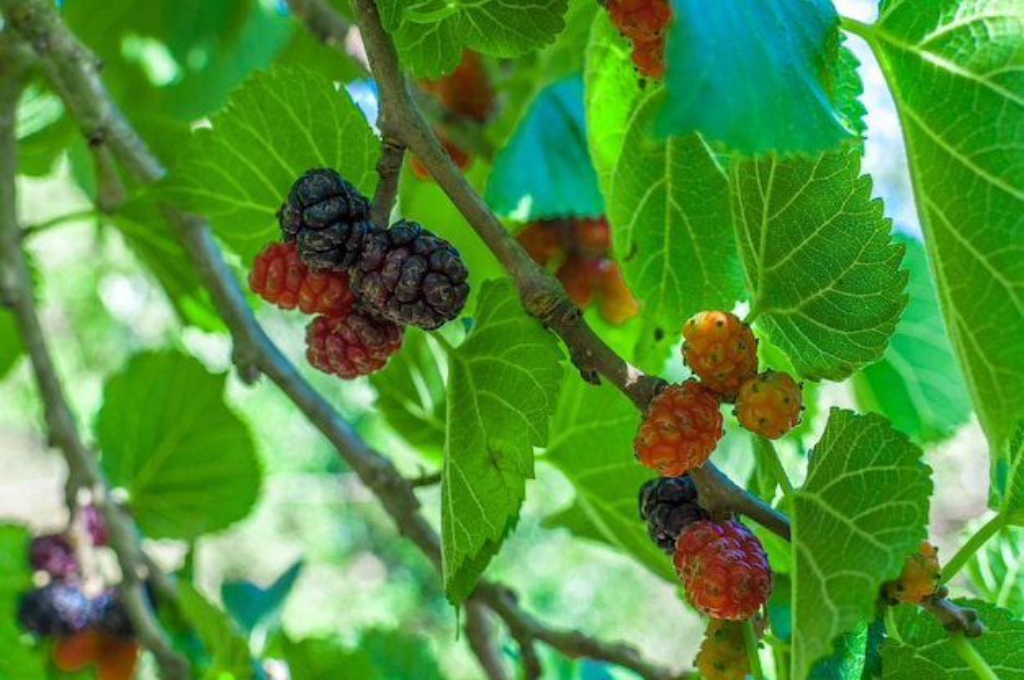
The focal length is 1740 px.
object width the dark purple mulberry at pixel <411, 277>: 1.6 cm
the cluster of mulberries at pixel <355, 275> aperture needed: 3.4 cm
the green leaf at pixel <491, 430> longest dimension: 5.4 cm
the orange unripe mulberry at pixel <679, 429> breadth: 1.6 cm
